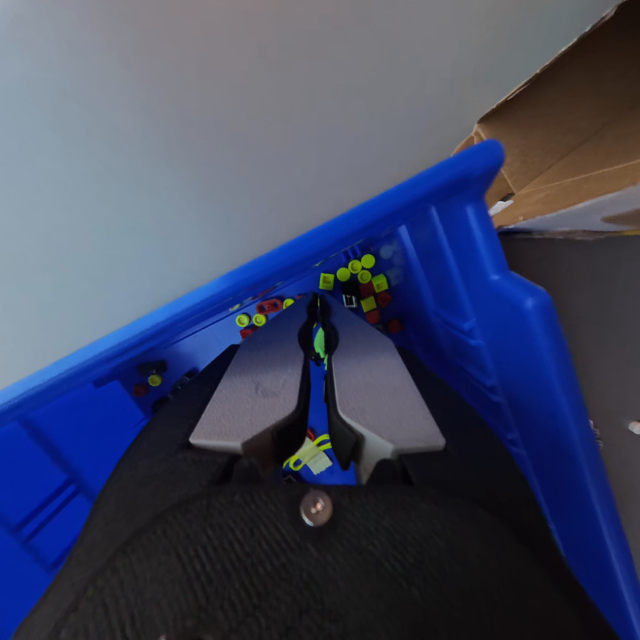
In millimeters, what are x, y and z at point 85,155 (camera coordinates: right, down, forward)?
(-127, -89, 146)

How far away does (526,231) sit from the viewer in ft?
0.250

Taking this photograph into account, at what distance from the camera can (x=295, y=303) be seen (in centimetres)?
11.9

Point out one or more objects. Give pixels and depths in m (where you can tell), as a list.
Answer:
- cardboard box [571,138]: 0.139 m
- blue bin [346,242]

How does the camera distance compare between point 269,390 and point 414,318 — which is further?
point 414,318

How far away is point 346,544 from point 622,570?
0.096 m

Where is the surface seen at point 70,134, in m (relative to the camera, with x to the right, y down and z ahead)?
(-0.133, -0.099, 0.143)

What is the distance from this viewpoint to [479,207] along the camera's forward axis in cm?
6.4

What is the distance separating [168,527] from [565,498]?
0.113 metres

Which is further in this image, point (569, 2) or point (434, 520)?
point (569, 2)

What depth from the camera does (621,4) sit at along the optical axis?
0.112m

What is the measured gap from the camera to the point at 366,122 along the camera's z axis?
14.1 cm

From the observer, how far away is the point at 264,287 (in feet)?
0.220

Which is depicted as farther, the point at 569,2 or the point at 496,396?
the point at 569,2

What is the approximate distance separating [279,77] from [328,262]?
0.095 metres

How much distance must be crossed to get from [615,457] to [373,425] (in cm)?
24.1

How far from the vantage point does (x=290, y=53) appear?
13.3 centimetres

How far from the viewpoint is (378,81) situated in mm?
136
